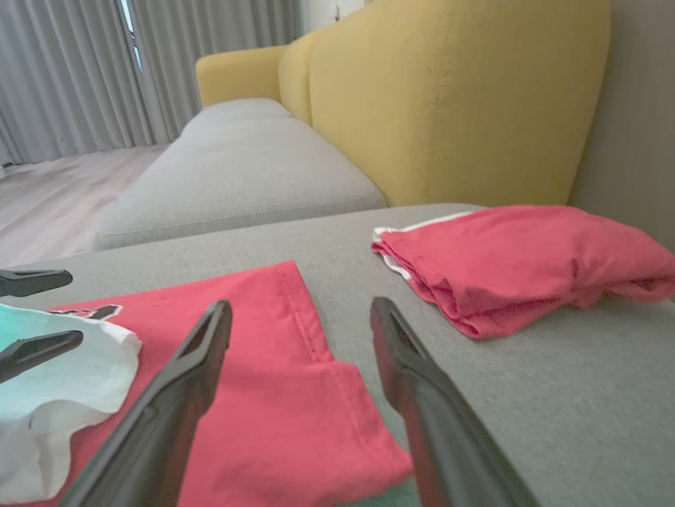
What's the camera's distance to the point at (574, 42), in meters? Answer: around 0.543 m
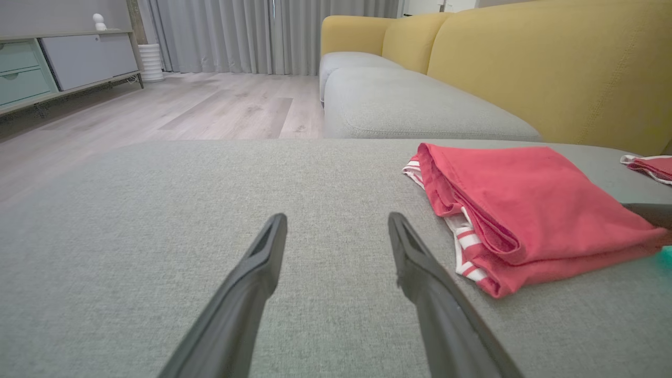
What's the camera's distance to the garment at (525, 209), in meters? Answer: around 0.208 m
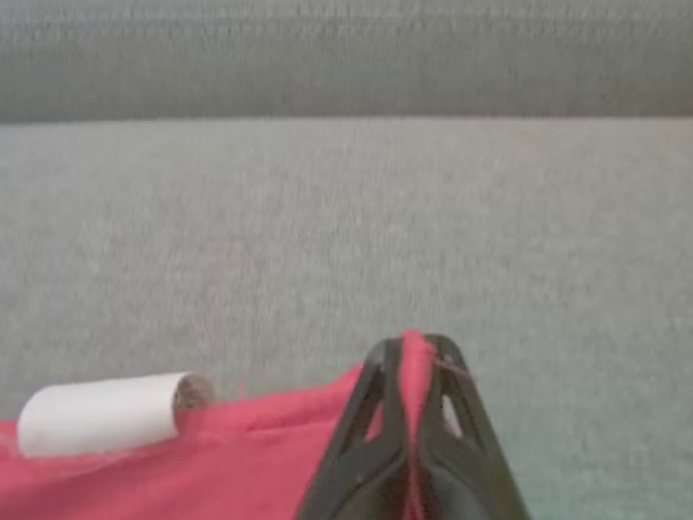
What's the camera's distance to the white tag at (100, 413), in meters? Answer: around 0.149 m
